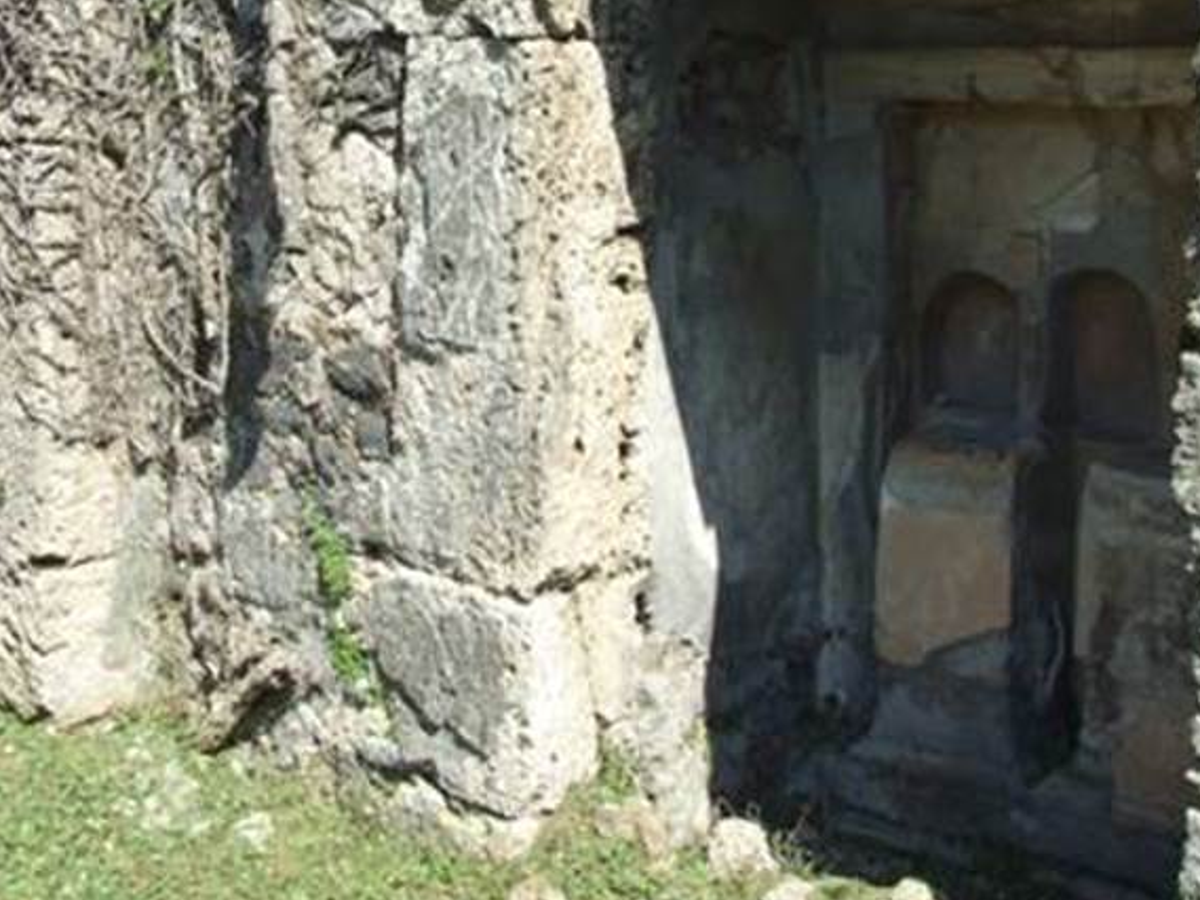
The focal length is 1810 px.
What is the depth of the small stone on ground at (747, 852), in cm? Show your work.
Edge pixels: (705, 848), (774, 848)
Real span: about 14.8 cm
Span in pixels = 774 - 705 = 69 px
Distance from the camera = focal length * real span / span in pixels = 1810 * 14.8 / 69 = 388.2 cm
